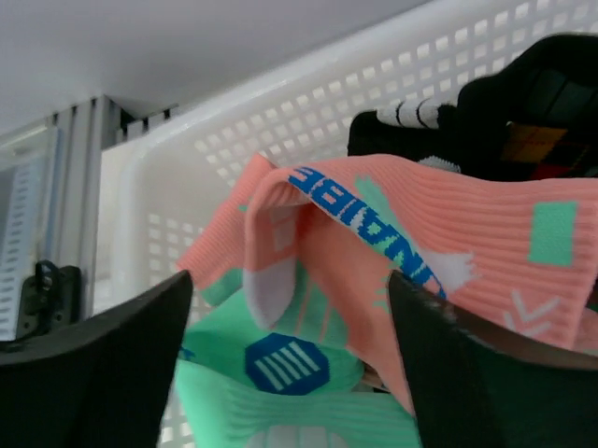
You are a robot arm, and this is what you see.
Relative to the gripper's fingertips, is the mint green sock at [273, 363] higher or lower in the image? Lower.
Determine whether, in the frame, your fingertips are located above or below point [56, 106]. Below.
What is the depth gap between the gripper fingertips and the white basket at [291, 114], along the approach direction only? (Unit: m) 0.119 metres.
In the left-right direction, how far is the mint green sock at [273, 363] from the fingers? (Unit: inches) 0.4 inches left.
